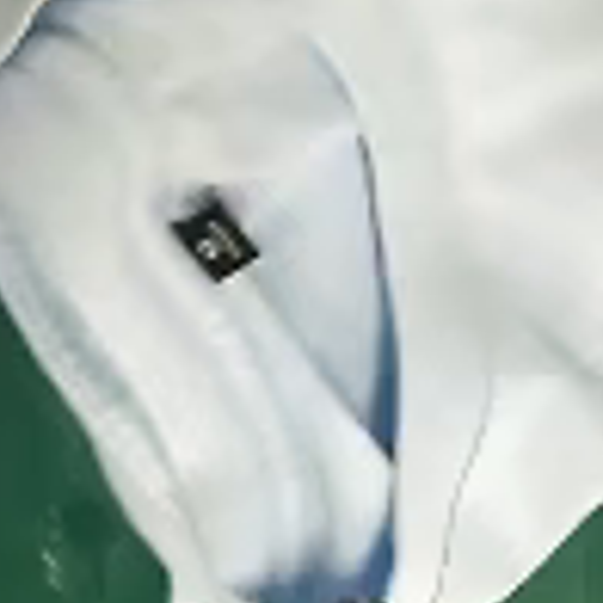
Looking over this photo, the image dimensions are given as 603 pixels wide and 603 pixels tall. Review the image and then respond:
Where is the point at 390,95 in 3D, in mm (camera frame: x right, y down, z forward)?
(20, -46, 334)

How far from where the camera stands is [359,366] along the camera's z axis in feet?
1.155

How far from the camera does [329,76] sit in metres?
0.325

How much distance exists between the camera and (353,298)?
346 millimetres

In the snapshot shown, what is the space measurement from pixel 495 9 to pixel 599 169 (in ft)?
0.175

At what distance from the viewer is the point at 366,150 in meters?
0.336

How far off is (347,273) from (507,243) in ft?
0.148

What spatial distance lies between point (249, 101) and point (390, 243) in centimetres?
5.1

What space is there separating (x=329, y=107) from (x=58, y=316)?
0.075 m

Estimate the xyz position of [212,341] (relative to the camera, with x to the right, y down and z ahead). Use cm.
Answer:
(-2.0, 0.9, 33.4)

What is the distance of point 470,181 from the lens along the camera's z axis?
0.353m

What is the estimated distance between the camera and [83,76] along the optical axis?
0.304m

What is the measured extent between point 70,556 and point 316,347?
0.079 metres

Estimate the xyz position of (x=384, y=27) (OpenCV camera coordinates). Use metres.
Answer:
(0.018, -0.060, 0.328)

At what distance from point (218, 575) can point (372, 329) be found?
74 millimetres

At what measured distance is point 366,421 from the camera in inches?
14.06

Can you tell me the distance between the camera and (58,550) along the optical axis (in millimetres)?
354

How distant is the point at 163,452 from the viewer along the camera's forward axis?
1.128 ft
